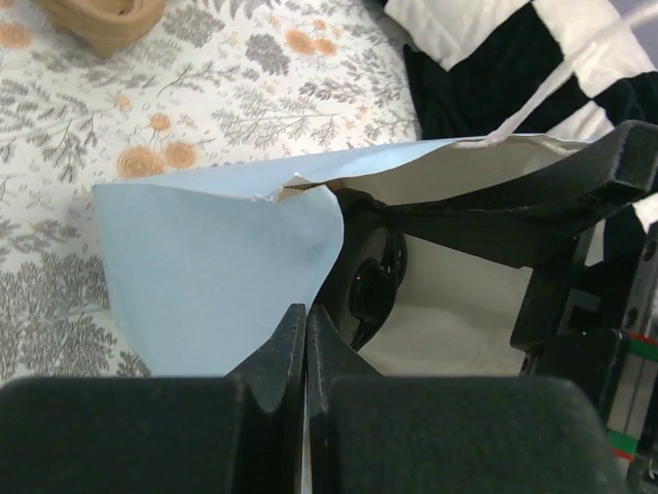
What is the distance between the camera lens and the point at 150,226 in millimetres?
212

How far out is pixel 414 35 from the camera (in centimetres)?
63.5

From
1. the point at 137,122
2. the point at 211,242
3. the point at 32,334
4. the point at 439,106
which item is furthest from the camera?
the point at 439,106

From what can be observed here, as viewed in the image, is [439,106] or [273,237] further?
[439,106]

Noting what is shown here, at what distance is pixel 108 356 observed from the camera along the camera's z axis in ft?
1.102

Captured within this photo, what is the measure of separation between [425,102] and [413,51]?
0.343 feet

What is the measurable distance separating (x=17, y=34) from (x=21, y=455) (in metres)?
0.492

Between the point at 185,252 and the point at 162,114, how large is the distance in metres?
0.295

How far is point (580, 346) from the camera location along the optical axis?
0.431ft

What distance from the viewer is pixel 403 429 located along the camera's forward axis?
3.2cm

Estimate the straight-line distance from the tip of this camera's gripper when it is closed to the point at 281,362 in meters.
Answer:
0.058

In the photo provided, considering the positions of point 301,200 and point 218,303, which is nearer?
point 301,200

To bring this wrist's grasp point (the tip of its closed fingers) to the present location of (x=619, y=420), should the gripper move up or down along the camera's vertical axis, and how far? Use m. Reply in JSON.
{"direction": "down", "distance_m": 0.022}

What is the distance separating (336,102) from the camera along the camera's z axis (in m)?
0.568

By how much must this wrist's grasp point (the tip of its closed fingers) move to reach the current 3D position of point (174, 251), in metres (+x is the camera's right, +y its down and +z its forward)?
(-0.064, -0.018, 0.051)

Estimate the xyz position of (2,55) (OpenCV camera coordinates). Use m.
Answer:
(-0.287, -0.169, 0.377)

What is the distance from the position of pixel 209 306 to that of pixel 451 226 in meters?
0.111

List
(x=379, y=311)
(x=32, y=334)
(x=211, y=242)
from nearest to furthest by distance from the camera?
(x=211, y=242)
(x=379, y=311)
(x=32, y=334)

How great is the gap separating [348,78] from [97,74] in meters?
0.312

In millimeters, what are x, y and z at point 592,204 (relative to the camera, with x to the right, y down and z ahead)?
(80, -13, 137)

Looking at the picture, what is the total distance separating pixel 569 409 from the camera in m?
0.034

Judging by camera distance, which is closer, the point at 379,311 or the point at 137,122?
the point at 379,311

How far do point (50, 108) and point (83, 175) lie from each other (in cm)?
6.9

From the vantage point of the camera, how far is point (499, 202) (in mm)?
170

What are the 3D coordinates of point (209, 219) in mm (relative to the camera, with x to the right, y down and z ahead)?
(-48, -11, 177)

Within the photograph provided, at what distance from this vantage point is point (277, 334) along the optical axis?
0.112 metres

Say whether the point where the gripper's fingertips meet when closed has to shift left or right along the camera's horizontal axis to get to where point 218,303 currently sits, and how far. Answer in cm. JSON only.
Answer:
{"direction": "left", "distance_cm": 4.0}
